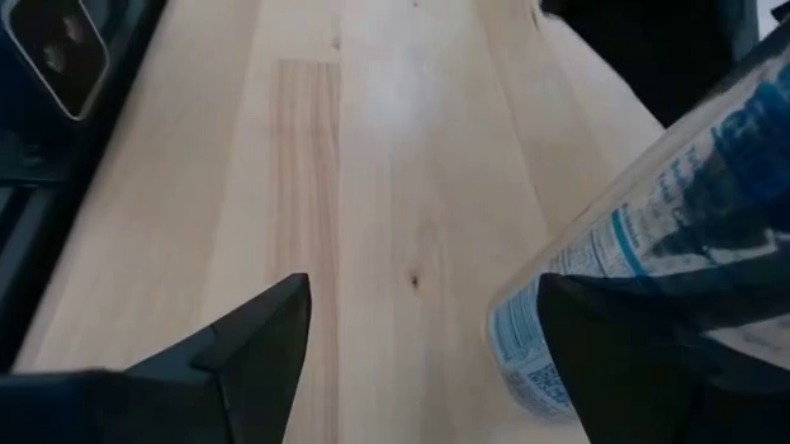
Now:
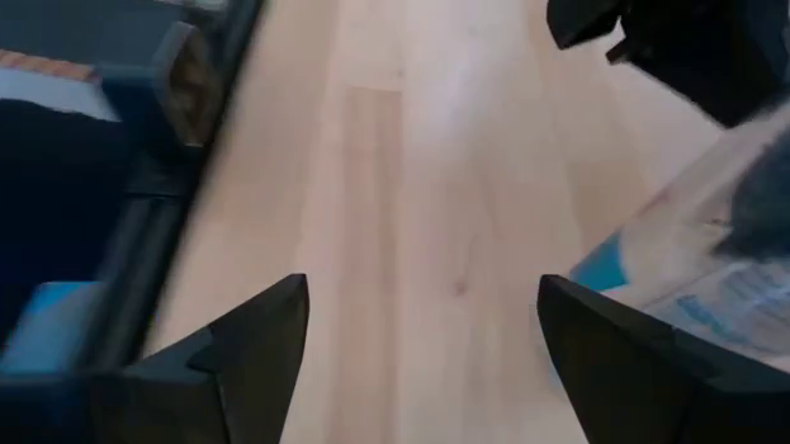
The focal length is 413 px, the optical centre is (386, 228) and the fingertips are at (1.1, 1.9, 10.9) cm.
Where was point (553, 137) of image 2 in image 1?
[509, 119]
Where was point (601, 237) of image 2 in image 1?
[567, 221]
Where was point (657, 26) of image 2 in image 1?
out of view
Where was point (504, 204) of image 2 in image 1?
[459, 189]
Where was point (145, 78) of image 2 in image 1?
out of view
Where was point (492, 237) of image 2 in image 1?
[448, 224]
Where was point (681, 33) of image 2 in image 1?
out of view
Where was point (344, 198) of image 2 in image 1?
[273, 180]
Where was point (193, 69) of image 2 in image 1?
[70, 23]
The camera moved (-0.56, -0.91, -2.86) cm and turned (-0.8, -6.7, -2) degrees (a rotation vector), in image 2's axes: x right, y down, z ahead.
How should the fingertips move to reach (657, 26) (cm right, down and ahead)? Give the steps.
Match in image 1: out of view, so can't triangulate
Estimated depth ≈ 14.7 cm
Right of the camera ≈ 9.8 cm
Down from the camera ≈ -7.3 cm
From the fingertips = (right, down, depth) - fingertips = (9.8, -7.3, 14.7) - (1.1, 1.9, 10.9) = (8.7, -9.2, 3.8) cm
Would closing now pinch that exact spot? no
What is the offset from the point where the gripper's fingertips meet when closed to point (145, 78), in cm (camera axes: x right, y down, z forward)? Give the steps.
Match in image 1: out of view, so can't triangulate
Estimated depth ≈ 15.7 cm
Right of the camera ≈ -9.3 cm
Down from the camera ≈ -5.8 cm
From the fingertips = (right, down, depth) - fingertips = (-9.3, -5.8, 15.7) - (1.1, 1.9, 10.9) = (-10.4, -7.7, 4.8) cm
Would closing now pinch that exact spot? no
